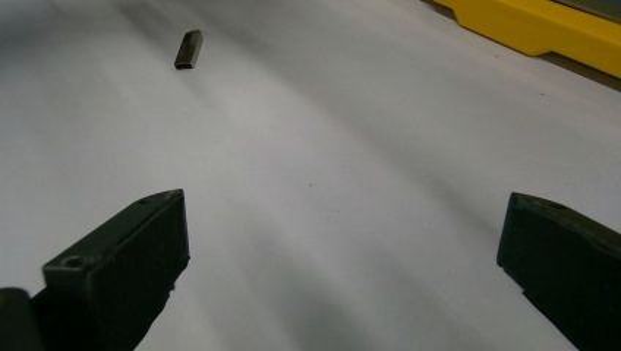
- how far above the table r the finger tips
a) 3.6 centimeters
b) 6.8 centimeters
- a) 3.6 centimeters
